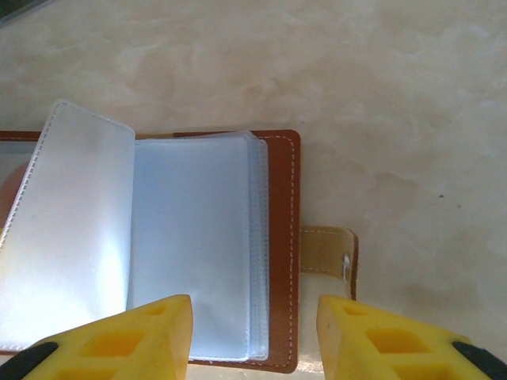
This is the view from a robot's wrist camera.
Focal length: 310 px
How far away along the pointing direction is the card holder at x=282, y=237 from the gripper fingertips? That'd be 4.1 centimetres.
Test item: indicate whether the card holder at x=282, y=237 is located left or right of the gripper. Right, no doubt.
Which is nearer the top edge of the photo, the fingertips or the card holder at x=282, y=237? The card holder at x=282, y=237 is nearer the top of the photo than the fingertips.
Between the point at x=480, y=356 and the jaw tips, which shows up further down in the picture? In the picture, the point at x=480, y=356 appears further down.
